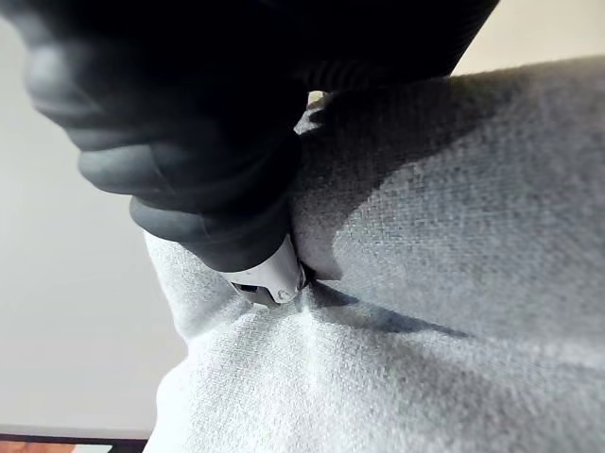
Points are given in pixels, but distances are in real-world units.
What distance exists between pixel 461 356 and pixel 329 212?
50mm

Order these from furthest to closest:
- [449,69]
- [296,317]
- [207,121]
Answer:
[296,317], [449,69], [207,121]

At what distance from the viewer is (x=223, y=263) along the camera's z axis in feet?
0.236

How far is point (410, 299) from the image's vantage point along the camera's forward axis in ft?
0.250

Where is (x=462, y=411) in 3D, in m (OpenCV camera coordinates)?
(0.038, 0.040, 0.065)

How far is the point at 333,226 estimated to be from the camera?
73 mm

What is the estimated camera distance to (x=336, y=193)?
0.070 meters

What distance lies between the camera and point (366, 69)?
6.2 cm

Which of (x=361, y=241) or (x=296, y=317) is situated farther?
(x=296, y=317)

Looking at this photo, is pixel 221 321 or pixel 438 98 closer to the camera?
pixel 438 98

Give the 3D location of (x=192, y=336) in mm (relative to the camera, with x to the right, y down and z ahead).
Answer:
(-44, 43, 123)

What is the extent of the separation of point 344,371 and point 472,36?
0.292ft

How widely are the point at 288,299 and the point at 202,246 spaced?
0.130 ft

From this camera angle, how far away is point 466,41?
0.065 metres

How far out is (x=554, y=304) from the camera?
0.198ft

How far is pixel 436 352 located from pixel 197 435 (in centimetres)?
7.9

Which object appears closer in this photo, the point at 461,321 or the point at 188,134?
the point at 188,134

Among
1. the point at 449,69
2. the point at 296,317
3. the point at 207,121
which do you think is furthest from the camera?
the point at 296,317

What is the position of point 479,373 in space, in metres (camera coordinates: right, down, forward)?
(0.045, 0.033, 0.069)

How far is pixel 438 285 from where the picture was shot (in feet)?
0.235

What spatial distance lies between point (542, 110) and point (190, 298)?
118mm

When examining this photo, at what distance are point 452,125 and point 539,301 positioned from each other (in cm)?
4.3

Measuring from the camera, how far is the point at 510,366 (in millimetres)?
67
